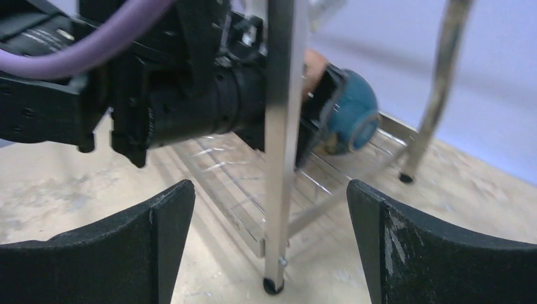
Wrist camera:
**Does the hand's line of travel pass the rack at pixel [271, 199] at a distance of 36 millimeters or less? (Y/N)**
N

